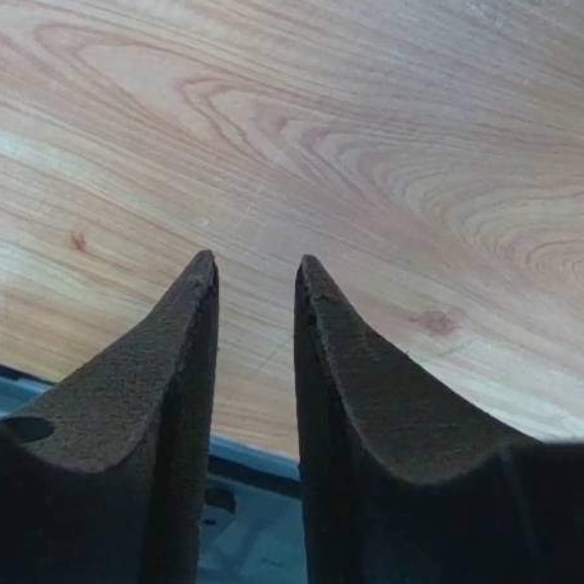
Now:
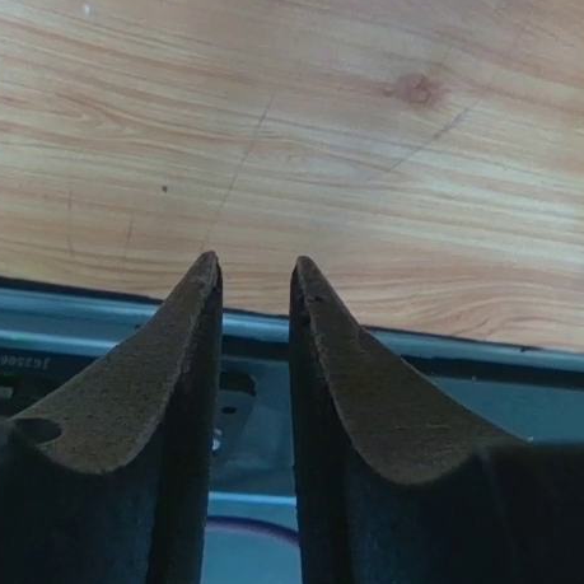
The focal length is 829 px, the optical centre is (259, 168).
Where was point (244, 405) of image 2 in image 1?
[223, 519]
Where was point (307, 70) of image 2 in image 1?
[357, 293]
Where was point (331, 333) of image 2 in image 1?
on the gripper
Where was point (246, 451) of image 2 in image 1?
[210, 555]
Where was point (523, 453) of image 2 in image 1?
on the gripper
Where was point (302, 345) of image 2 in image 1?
on the gripper
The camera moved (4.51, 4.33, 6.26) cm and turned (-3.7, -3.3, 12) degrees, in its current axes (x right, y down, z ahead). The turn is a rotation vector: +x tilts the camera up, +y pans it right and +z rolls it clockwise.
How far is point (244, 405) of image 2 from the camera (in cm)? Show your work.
In image 1: (223, 519)
Lens distortion: small
Corrected for the turn = (223, 519) rotated by (3.7, 3.3, -12) degrees = (337, 453)
Shift in x = 337 − 244 = 93 px
Pixels from centre = 337 − 259 = 78 px
Depth = (focal length × move right − pixels from centre × move ahead) / shift = (829 × 4.51 − 78 × 6.26) / 93 = (3738.79 − 488.28) / 93 = 3250.51 / 93 = 35.0 cm
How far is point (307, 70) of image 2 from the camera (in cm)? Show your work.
In image 1: (357, 293)
Lens distortion: small
Corrected for the turn = (357, 293) rotated by (3.7, 3.3, -12) degrees = (423, 212)
Shift in y = 212 − 70 = 142 px
Pixels from centre = 212 − 168 = 44 px
Depth = (focal length × move down − pixels from centre × move ahead) / shift = (829 × 4.33 − 44 × 6.26) / 142 = (3589.57 − 275.44) / 142 = 3314.13 / 142 = 23.3 cm
